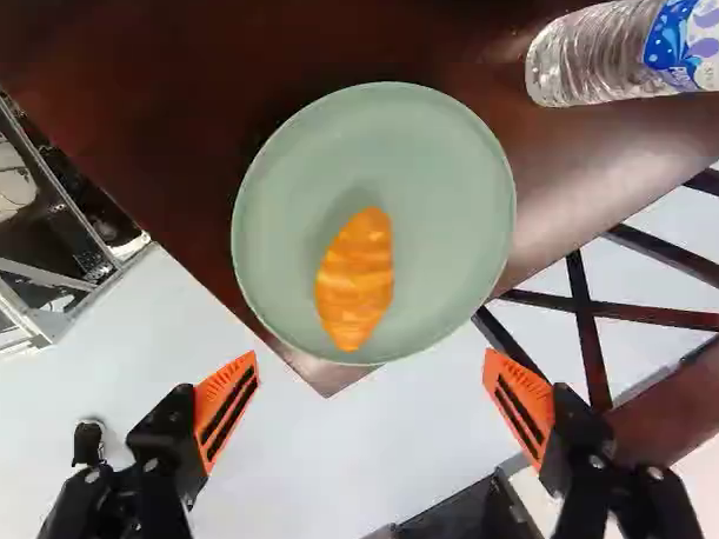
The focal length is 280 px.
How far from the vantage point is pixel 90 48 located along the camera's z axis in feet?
0.565

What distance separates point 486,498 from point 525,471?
0.404 m

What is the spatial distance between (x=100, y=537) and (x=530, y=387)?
0.178m

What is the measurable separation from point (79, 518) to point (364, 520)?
2.793 metres

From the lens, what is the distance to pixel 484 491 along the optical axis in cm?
220.7

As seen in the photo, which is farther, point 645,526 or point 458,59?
point 458,59

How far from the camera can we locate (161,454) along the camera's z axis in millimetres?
100

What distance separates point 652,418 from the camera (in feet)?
1.123

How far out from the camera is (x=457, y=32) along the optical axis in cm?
20.8

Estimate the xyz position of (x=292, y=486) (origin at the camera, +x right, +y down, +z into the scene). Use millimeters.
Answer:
(-426, 1376, 1708)

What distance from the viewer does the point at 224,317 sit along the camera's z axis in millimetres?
1108

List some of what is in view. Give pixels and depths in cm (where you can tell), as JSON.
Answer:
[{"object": "croissant", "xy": [355, 279], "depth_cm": 23.2}, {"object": "water bottle", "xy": [623, 48]}]

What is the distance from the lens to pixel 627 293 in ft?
4.876

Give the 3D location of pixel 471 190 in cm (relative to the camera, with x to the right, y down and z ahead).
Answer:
(10.0, -7.0, 25.3)

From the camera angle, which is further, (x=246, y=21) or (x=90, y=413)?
(x=90, y=413)

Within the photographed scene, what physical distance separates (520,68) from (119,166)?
1.020 ft

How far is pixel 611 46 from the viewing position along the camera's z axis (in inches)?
6.33

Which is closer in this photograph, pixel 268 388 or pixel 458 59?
pixel 458 59
